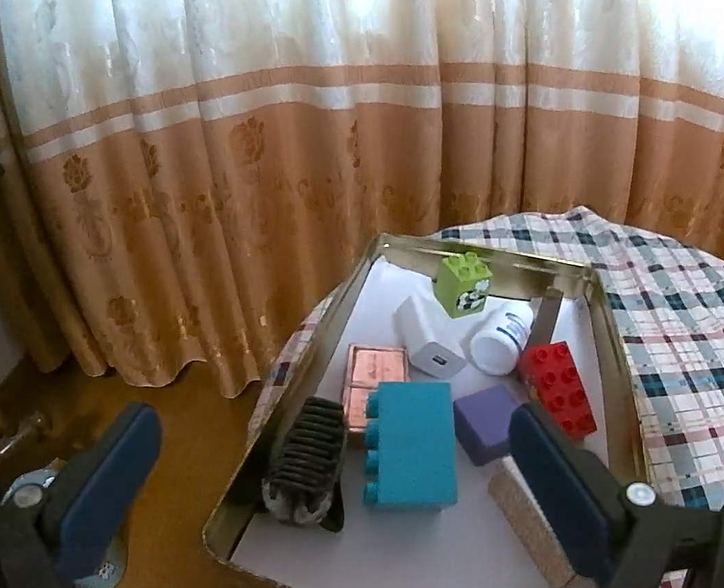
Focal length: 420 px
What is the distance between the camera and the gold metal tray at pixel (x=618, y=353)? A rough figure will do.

10 inches

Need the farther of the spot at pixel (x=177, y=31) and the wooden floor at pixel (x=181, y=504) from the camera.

The wooden floor at pixel (x=181, y=504)

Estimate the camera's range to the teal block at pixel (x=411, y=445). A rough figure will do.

8 inches

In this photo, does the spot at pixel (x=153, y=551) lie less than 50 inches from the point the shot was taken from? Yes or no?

Yes

